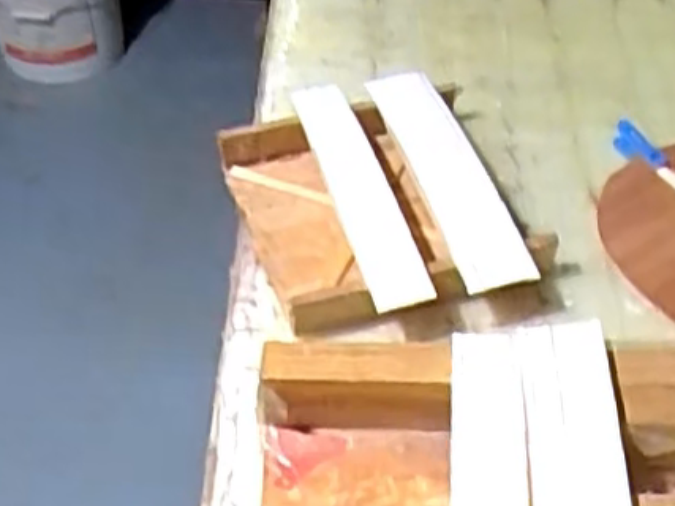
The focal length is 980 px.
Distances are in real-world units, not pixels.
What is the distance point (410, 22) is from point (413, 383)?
1.391 ft

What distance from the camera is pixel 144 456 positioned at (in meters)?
2.098

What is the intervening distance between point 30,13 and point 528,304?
1803 millimetres

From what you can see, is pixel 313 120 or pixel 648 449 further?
pixel 313 120

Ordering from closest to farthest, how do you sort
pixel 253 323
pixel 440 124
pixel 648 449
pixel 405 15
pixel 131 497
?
1. pixel 648 449
2. pixel 253 323
3. pixel 440 124
4. pixel 405 15
5. pixel 131 497

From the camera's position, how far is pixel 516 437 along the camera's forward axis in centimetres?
62.4

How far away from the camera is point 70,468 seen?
209.0 centimetres

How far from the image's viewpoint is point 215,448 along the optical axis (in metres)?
0.635

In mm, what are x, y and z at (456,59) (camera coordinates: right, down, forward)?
(108, -174, 905)

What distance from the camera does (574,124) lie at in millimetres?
875

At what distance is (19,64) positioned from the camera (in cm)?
248.7

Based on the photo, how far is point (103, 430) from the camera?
209.5 cm

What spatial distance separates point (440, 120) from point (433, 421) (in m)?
0.306

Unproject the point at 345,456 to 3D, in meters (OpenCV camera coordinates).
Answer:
(0.005, 0.127, 0.608)

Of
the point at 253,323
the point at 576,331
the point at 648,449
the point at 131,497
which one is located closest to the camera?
the point at 648,449

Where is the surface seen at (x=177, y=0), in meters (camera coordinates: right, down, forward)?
(-0.378, -0.596, 2.425)

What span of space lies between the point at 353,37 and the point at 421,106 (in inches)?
6.21

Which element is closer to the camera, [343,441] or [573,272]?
[343,441]

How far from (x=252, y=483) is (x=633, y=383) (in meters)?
0.243

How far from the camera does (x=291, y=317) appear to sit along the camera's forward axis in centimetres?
68.1

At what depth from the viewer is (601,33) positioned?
3.192ft

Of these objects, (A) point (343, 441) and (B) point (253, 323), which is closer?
(A) point (343, 441)

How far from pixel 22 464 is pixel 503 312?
1654 mm
